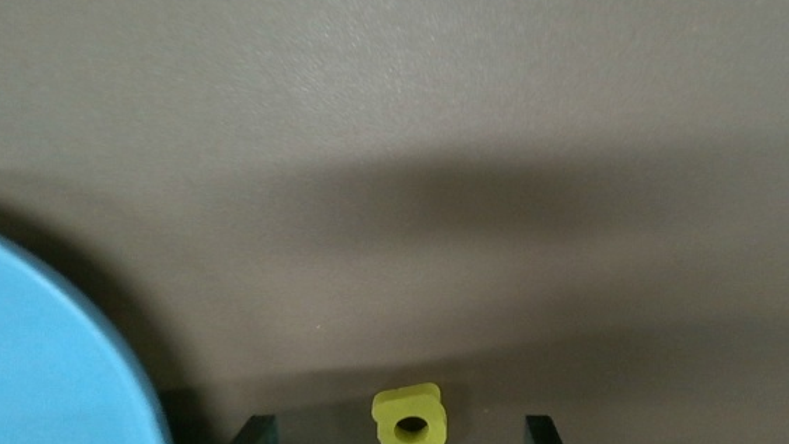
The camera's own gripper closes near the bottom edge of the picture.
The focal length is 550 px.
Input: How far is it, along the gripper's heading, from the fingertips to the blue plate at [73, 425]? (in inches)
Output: About 0.9 in.
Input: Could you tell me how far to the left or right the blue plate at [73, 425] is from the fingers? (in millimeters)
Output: Left: 116 mm.
